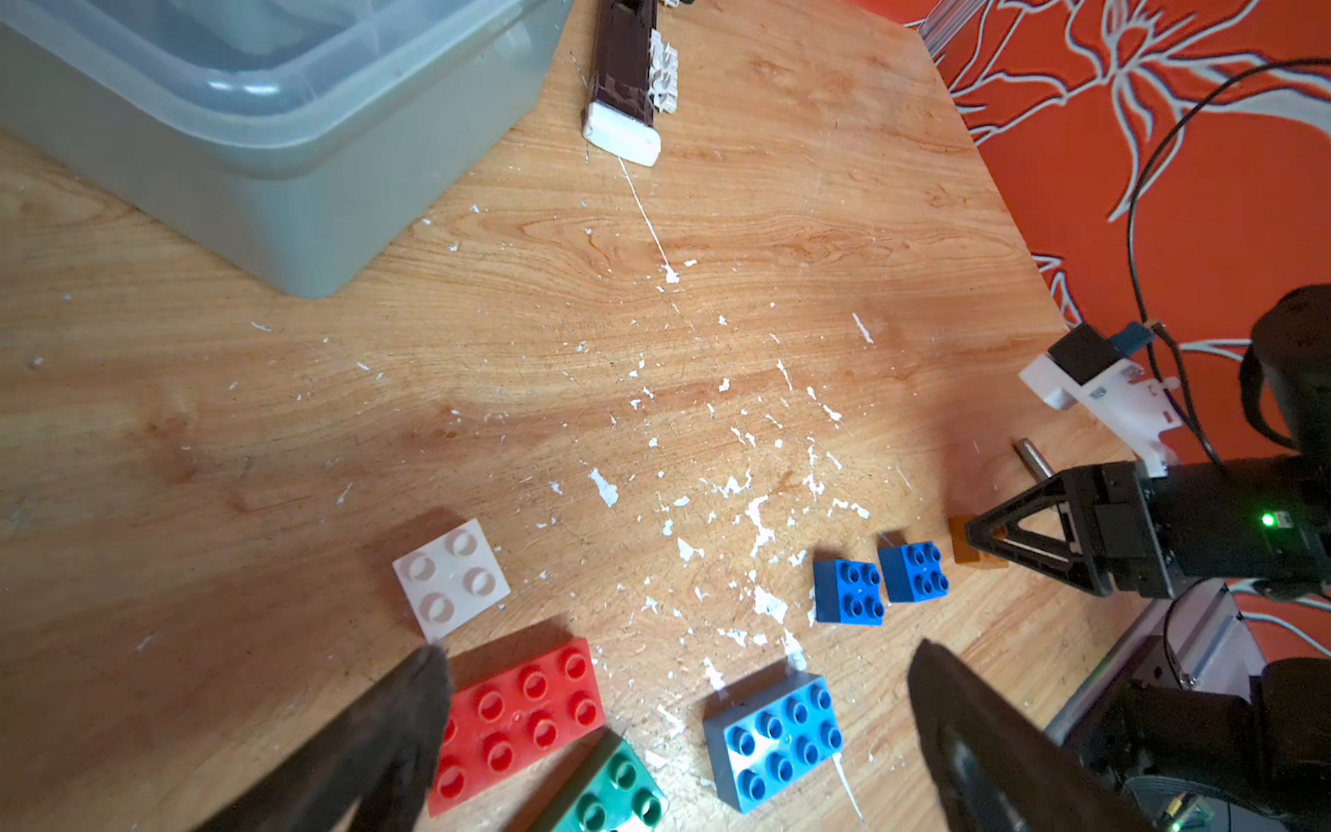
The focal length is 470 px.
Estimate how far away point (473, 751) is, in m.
0.167
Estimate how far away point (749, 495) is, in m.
0.278
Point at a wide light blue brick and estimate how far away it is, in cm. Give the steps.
Pixel: (773, 735)
Edges: (713, 773), (833, 710)
Size in the image = √((833 − 713)² + (773 − 710)²) = 136 px
Real size ≈ 6.6 cm
Distance = focal length × real size ÷ size in the image = 470 × 6.6 ÷ 136 = 22.8 cm
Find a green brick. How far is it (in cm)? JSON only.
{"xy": [612, 795], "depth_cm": 18.1}
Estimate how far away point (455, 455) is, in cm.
21.3
